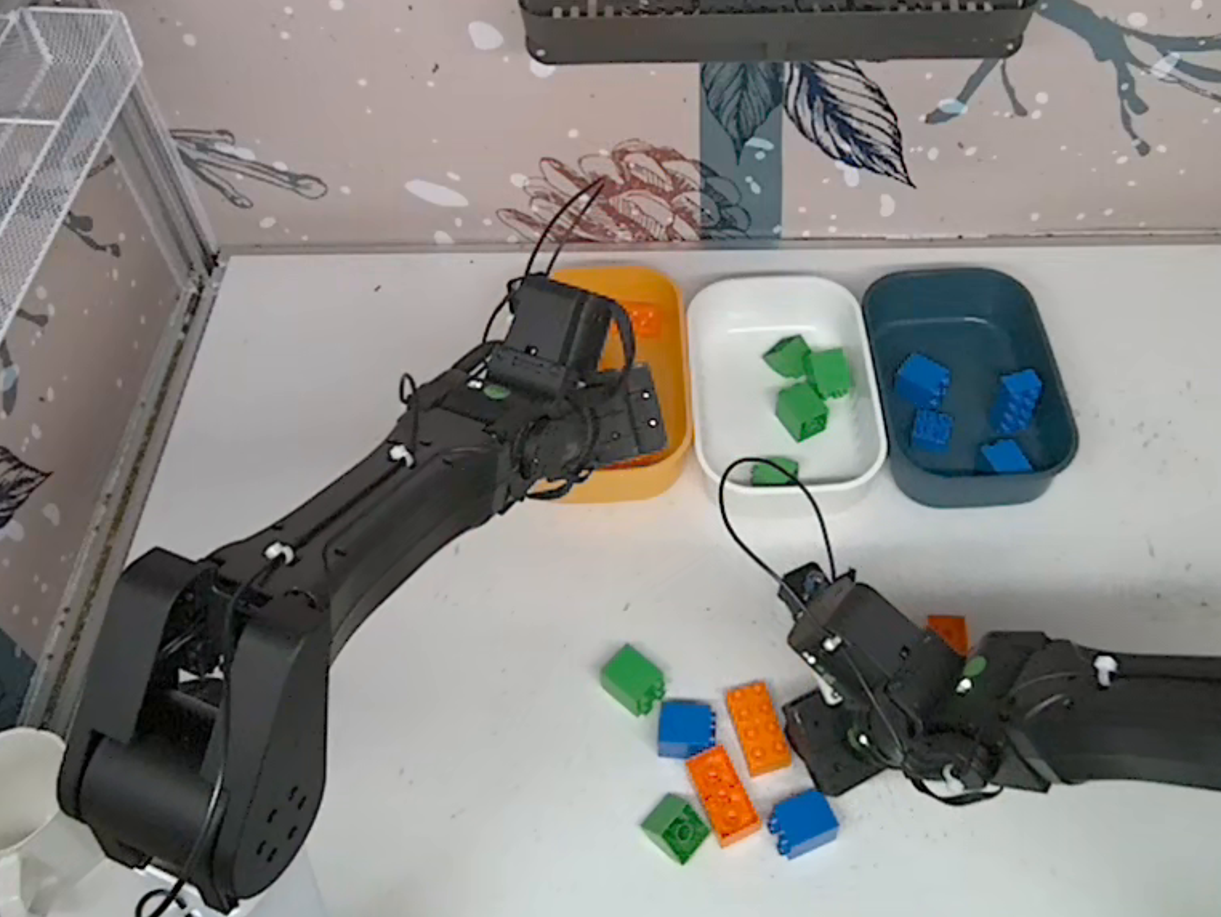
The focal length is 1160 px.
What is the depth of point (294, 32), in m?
1.083
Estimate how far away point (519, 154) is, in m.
1.194
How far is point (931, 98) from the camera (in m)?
1.154
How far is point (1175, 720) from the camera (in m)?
0.543
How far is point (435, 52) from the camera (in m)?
1.103
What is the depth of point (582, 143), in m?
1.186
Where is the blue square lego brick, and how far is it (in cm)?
(923, 382), 108.7 cm
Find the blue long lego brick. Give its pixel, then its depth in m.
(1018, 393), 1.034 m
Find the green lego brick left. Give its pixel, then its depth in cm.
(636, 683), 90.2 cm
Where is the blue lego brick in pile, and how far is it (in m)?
(678, 719), 0.895 m
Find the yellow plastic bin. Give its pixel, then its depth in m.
(652, 286), 1.128 m
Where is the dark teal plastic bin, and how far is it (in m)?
(978, 411), 1.086 m
